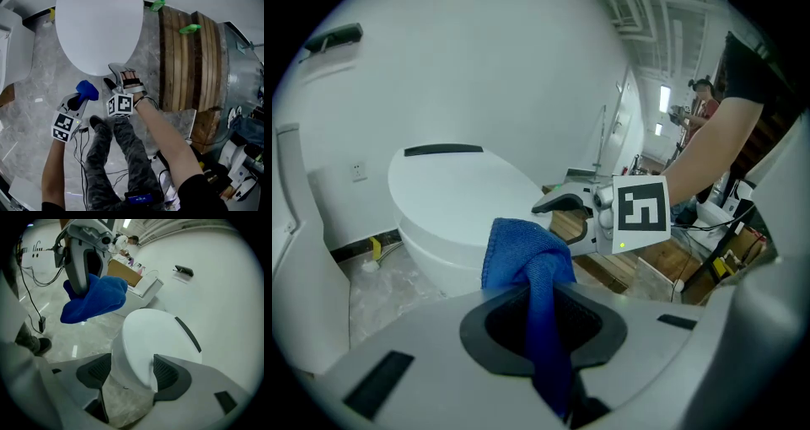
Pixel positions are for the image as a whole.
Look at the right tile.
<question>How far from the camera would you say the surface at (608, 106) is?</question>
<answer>50.9 inches</answer>
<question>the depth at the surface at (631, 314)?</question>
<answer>1.7 inches</answer>
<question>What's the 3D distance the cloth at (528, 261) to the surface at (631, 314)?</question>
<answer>3.1 inches</answer>
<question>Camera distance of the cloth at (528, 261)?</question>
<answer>4.0 inches</answer>
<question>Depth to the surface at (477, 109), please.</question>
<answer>20.6 inches</answer>
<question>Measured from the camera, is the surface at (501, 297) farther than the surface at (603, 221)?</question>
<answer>no</answer>
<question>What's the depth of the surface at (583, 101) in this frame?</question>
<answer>39.0 inches</answer>
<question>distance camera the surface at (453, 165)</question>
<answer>12.4 inches</answer>
